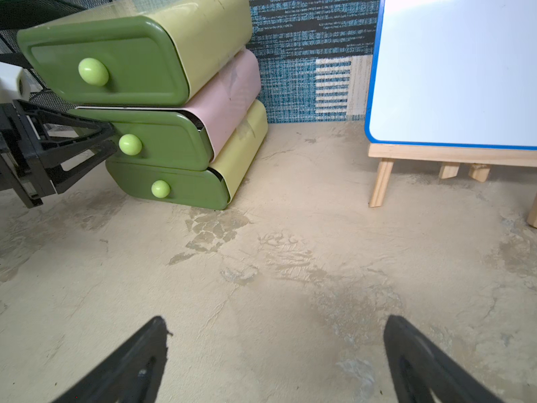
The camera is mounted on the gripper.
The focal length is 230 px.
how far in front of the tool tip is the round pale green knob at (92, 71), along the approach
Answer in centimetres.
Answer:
approximately 19.9 centimetres
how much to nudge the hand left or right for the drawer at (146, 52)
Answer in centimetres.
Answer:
left 12.7 centimetres
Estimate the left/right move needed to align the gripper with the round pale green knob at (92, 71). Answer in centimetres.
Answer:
left 19.1 centimetres
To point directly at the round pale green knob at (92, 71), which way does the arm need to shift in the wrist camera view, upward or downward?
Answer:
up
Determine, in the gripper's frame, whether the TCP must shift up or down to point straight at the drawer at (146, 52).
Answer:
up
